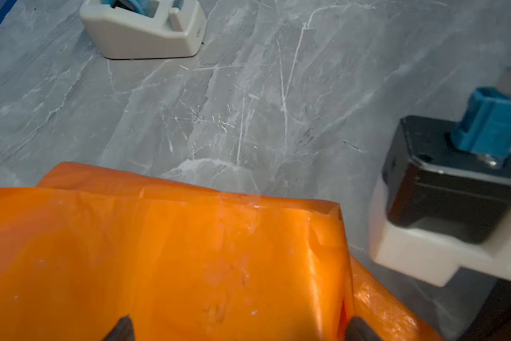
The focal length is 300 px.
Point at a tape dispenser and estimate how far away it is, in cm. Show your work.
Location: (144, 25)
Opposite edges: (80, 17), (205, 17)
Size in the image = 205 − 80 = 125 px
True size ≈ 12.2 cm
Depth = focal length × true size / size in the image = 300 × 12.2 / 125 = 29.3 cm
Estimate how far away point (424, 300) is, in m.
0.183
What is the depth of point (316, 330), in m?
0.110
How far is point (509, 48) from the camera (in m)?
0.244
